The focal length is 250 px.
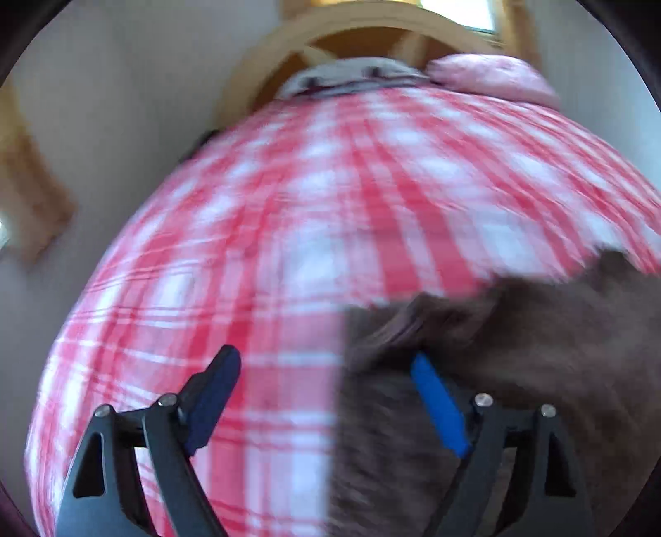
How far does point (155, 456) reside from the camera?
4.1cm

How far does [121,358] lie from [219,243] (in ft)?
0.58

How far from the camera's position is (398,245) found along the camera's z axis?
0.19 meters

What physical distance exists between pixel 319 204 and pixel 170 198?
44.0 cm

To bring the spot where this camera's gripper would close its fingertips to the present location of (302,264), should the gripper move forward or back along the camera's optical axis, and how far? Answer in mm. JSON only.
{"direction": "forward", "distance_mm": 78}

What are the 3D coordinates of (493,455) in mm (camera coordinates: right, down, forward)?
(44, 44, 41)

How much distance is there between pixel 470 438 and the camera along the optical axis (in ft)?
0.17

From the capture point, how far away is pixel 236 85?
1089mm

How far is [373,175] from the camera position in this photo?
29.2 cm

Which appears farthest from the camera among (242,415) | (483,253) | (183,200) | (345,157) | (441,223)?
(183,200)

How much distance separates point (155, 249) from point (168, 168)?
62.18 inches

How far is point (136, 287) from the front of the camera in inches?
10.72

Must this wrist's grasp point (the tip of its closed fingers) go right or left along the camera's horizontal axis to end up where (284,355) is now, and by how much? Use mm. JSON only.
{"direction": "left", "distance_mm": 25}

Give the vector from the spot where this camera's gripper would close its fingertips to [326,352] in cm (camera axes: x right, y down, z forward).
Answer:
(0.3, 1.0, 2.4)

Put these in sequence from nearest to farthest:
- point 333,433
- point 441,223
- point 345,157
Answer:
point 333,433, point 441,223, point 345,157

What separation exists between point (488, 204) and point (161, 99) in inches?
76.05

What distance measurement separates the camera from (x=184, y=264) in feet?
0.89

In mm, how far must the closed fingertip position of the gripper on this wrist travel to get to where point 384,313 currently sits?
46

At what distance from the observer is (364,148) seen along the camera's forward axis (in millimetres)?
374

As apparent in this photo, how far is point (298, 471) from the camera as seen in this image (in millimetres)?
109

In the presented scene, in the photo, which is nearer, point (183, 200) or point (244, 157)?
point (183, 200)

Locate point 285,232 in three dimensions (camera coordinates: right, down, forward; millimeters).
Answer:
(-37, -48, 246)

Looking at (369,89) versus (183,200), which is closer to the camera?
(183,200)

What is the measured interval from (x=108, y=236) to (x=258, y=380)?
1.40 metres

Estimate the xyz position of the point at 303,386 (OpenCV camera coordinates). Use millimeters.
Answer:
(-12, 64, 143)

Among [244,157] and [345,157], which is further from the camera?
[244,157]

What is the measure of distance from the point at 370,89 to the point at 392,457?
1.15m
